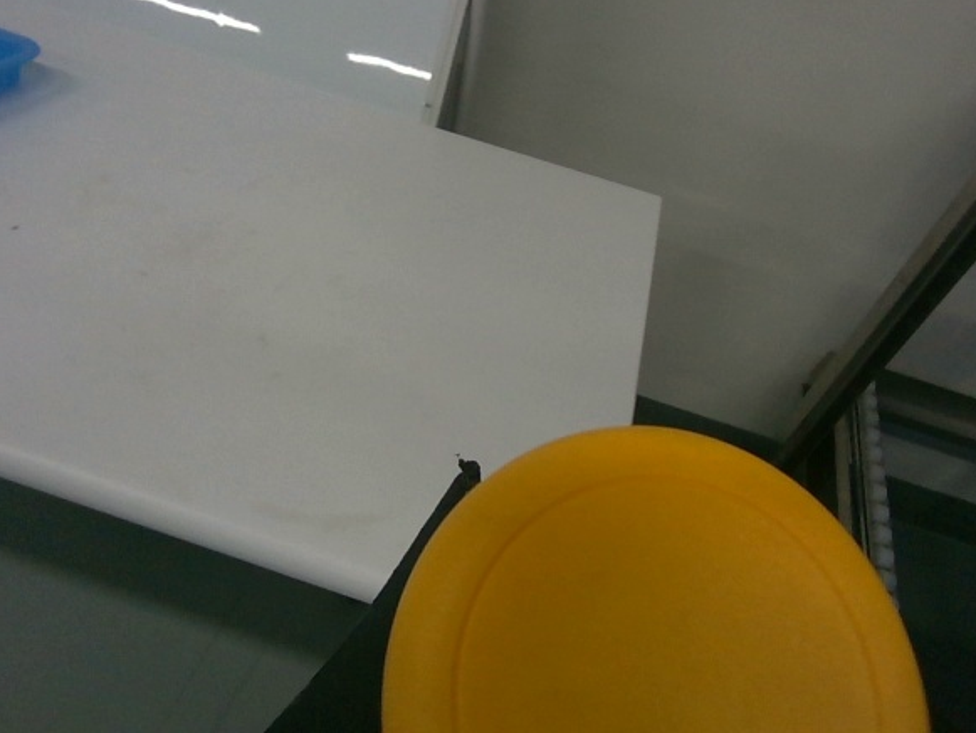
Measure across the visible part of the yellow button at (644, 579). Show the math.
Real size ≈ 5.1 cm
Edge pixels: (410, 579), (879, 579)
Apparent size = 879 - 410 = 469 px
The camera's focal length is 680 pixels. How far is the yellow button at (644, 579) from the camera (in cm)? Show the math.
Distance from the camera = focal length · real size / apparent size = 680 · 5.1 / 469 = 7.4 cm
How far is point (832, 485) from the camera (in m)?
1.006
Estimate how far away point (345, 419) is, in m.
0.418
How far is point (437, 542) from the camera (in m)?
0.078
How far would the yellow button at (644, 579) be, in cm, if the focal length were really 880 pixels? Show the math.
Distance from the camera = focal length · real size / apparent size = 880 · 5.1 / 469 = 9.6 cm
